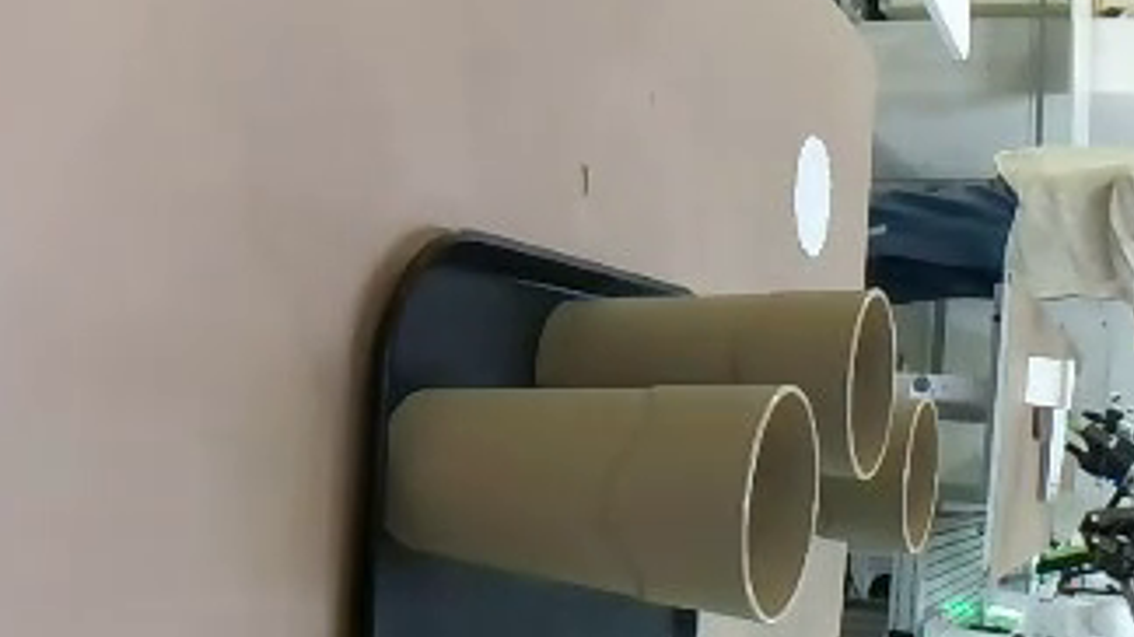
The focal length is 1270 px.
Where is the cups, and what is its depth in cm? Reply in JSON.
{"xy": [621, 519], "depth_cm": 43.7}
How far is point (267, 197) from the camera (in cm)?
41.1
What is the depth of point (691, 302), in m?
0.579
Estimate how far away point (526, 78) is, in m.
0.566
